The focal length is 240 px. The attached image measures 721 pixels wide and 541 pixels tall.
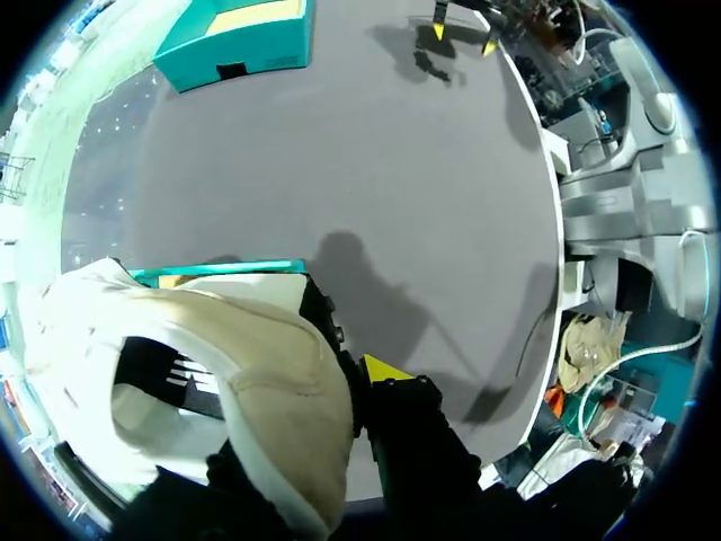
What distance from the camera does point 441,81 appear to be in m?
0.38

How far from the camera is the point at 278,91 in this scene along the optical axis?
13.55 inches

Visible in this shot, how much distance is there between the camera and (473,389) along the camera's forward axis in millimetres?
425

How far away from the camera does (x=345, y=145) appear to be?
0.37 metres

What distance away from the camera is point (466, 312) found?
40.9 centimetres

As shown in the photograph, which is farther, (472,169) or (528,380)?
(528,380)

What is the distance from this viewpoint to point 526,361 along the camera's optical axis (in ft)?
1.46

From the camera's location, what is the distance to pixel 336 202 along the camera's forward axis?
1.215ft

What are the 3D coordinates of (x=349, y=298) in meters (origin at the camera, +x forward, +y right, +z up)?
(0.381, -0.004, -0.045)

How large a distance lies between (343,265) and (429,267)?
0.15 m

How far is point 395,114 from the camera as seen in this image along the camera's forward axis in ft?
1.23

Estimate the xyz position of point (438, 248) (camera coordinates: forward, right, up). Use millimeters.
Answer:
(396, 150, 37)

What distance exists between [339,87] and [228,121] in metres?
0.22

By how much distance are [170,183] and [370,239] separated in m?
0.39

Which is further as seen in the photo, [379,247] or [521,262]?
[521,262]

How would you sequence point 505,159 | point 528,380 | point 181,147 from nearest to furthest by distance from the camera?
1. point 181,147
2. point 505,159
3. point 528,380

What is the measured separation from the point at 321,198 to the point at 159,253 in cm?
31.8

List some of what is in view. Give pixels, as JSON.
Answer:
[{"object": "white shoe", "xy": [260, 382]}]
